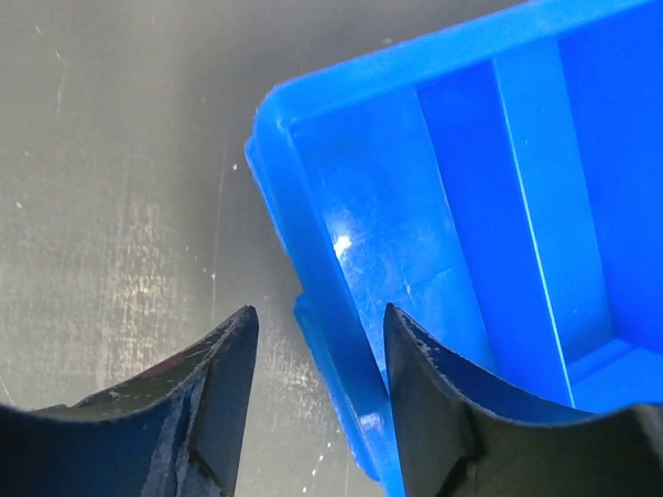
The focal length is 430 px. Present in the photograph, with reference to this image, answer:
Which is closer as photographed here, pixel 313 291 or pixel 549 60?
pixel 313 291

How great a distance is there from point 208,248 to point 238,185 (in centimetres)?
3.1

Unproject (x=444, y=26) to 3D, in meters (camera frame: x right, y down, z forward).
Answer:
(0.054, -0.107, 0.209)

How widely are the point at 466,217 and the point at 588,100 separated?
9.0 centimetres

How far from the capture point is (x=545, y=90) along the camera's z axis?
224 millimetres

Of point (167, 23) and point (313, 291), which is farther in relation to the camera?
point (167, 23)

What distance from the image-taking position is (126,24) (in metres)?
0.172

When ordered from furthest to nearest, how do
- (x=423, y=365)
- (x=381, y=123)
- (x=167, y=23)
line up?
1. (x=381, y=123)
2. (x=167, y=23)
3. (x=423, y=365)

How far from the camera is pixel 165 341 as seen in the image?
19.5 cm

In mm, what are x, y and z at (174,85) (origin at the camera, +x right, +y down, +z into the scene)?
(-66, -68, 180)

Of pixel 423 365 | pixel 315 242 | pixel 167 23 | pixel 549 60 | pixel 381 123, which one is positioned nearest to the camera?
pixel 423 365

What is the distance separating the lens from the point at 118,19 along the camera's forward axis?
17.1 cm

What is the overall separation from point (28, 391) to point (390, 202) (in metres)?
0.181

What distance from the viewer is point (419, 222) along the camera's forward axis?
214mm

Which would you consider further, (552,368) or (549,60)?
(549,60)

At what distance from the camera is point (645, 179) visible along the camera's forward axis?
207 mm

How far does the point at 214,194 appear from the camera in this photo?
0.191 meters

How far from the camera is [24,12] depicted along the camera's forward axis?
0.162m

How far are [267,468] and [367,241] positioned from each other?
0.127 meters

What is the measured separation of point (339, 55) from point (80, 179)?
124mm

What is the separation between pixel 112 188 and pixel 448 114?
14.8 centimetres

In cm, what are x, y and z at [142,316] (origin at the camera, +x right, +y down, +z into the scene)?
(-8.4, 3.0, 19.1)

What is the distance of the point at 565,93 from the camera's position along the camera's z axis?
0.227 m
